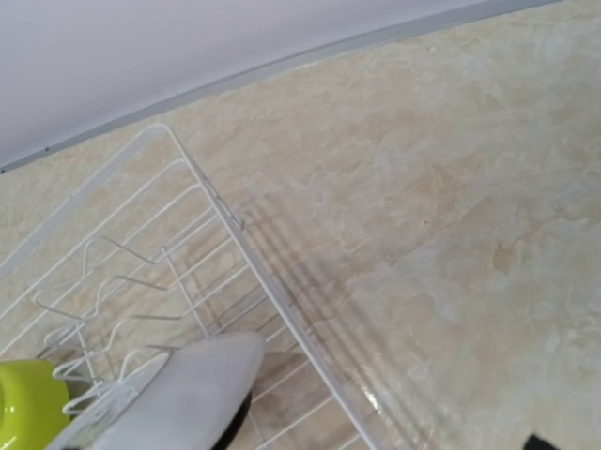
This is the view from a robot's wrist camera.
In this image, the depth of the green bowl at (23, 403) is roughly 13.2 inches.
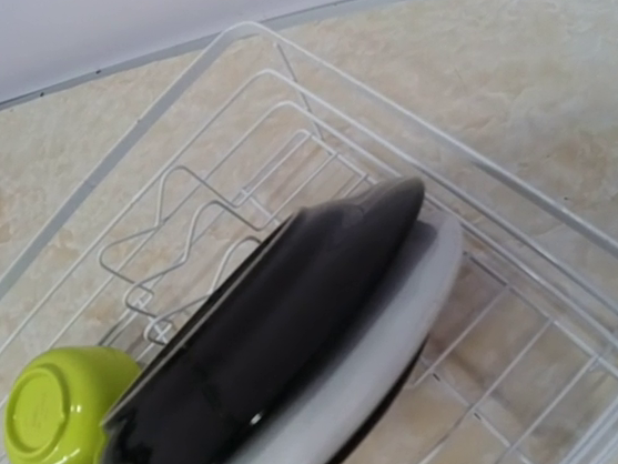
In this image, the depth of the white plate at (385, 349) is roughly 6.1 inches.
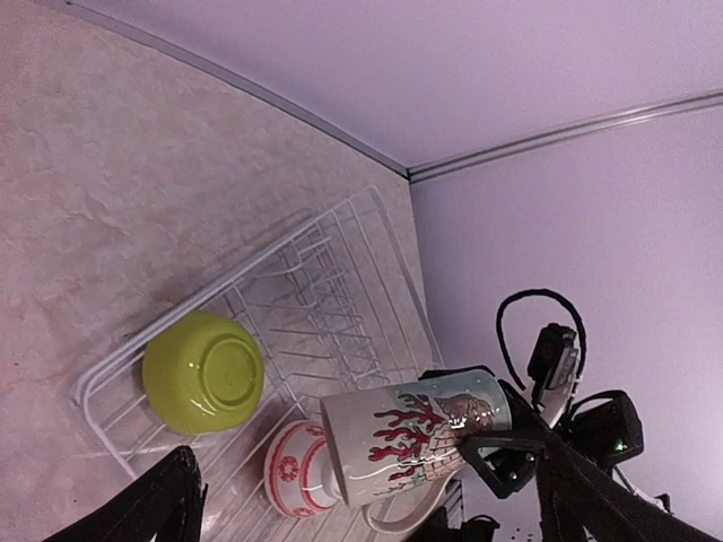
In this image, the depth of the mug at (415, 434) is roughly 10.3 inches.
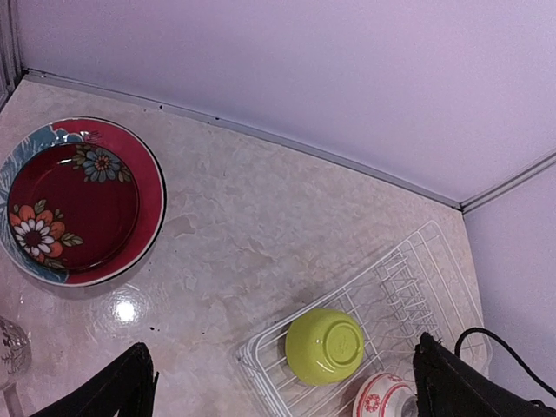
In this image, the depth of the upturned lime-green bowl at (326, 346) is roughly 13.4 inches.
